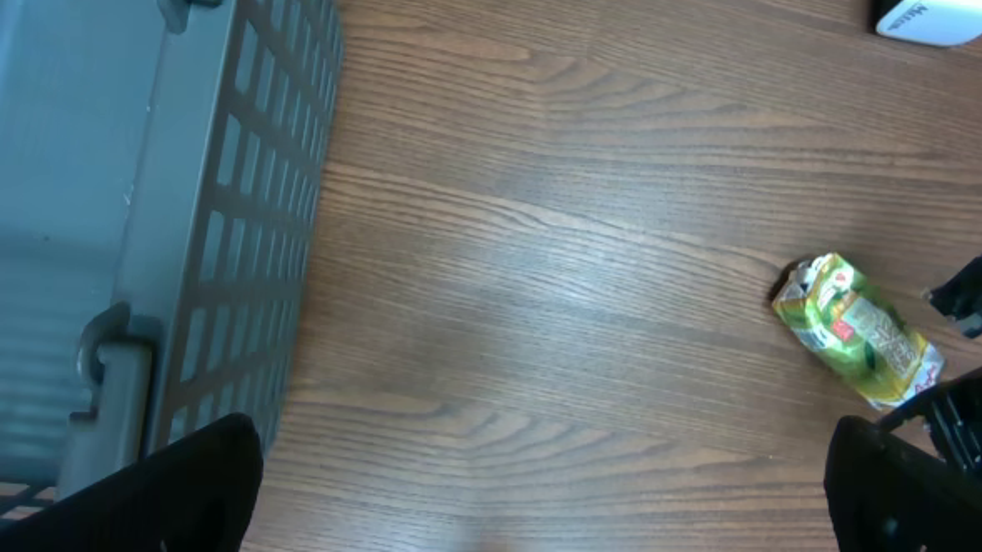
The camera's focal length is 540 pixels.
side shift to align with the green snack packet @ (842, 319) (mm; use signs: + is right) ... +230
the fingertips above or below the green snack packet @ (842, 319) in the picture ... below
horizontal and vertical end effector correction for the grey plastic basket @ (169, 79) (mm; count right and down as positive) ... [-117, -47]
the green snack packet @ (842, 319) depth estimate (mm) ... 405
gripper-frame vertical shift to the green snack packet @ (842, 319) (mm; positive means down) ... +150
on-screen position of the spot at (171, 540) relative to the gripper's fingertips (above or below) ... below
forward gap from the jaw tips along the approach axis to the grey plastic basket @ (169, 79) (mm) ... 108
